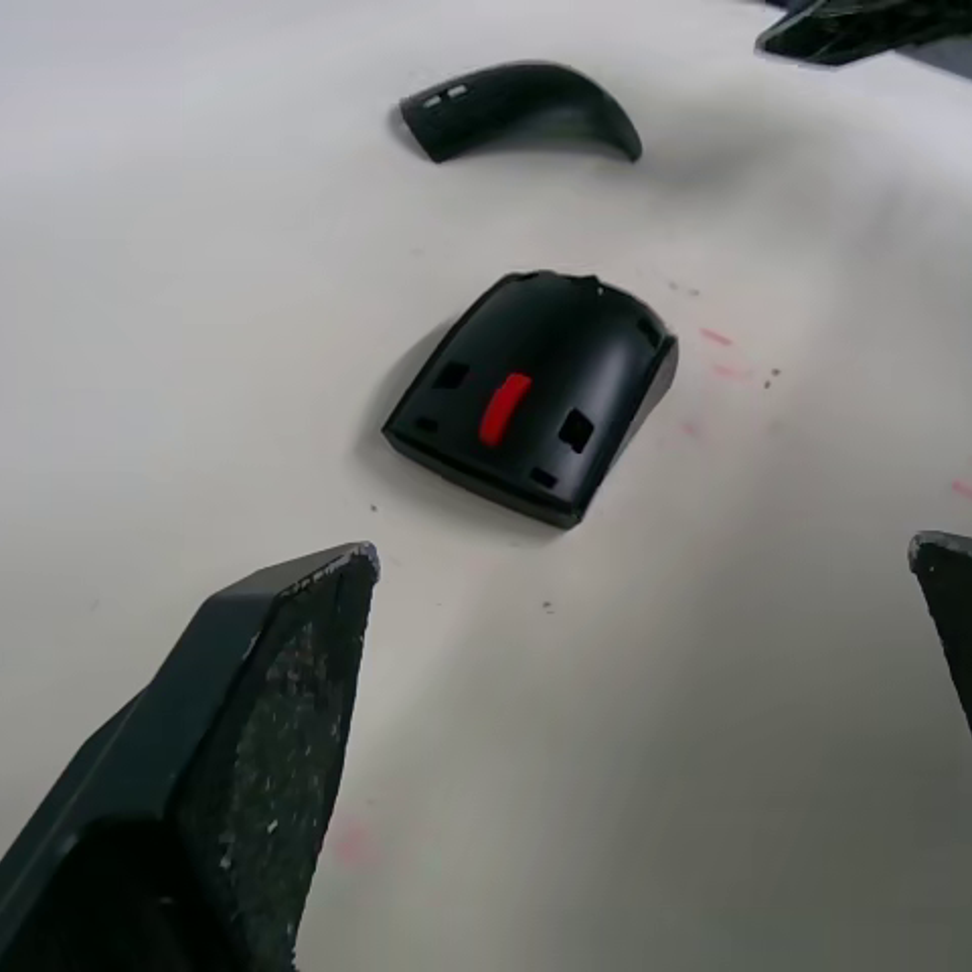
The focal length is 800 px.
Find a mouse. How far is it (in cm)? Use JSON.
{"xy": [537, 389], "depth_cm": 20.2}
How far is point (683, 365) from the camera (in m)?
0.265
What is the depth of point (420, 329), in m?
0.251
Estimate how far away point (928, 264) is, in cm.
35.6
